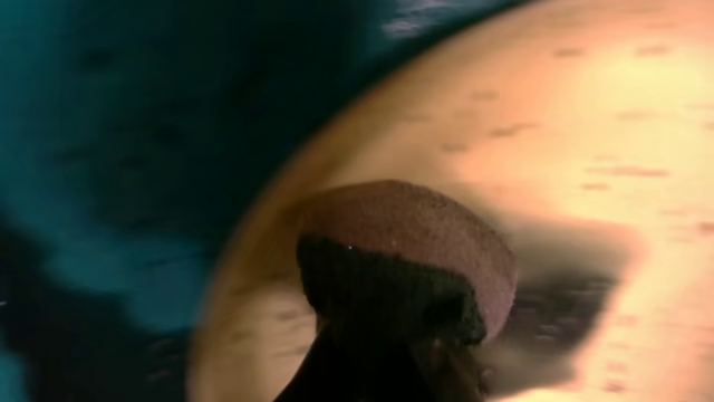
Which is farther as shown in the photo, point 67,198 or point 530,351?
point 530,351

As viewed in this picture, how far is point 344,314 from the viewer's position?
7.5 cm

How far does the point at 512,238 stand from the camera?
88mm

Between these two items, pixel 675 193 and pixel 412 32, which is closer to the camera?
pixel 412 32

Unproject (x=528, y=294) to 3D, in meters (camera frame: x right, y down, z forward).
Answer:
(0.046, 0.025, 0.097)

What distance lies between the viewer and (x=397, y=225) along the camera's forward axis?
78mm

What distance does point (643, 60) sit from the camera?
0.07m

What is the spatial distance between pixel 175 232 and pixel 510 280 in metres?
0.08

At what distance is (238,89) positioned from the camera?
6.7 centimetres

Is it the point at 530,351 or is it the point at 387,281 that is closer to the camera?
the point at 387,281

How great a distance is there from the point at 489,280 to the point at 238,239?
0.199 ft

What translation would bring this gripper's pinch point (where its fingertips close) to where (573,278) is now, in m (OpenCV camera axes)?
(0.058, -0.013, 0.000)

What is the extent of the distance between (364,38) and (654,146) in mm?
69

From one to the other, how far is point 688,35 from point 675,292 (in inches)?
2.73

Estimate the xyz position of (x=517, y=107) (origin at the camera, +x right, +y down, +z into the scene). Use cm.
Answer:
(3.2, -1.9, 7.3)

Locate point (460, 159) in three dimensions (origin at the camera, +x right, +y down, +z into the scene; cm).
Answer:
(2.2, -0.9, 7.7)

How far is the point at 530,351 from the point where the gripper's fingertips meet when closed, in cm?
5.4

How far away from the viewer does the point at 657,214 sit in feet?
0.29

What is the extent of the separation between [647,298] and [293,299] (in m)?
0.10

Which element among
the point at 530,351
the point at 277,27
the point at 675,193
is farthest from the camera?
the point at 530,351

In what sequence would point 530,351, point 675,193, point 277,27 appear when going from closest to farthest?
point 277,27, point 675,193, point 530,351

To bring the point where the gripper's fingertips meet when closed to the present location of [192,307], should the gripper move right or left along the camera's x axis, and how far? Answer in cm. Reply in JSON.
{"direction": "left", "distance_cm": 3.9}

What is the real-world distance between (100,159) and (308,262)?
0.150ft

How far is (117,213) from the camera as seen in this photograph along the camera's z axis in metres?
0.07

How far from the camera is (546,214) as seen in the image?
8.5cm

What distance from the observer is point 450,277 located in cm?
8.3

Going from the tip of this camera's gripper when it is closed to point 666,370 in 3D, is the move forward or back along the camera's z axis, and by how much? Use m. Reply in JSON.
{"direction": "forward", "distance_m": 0.019}
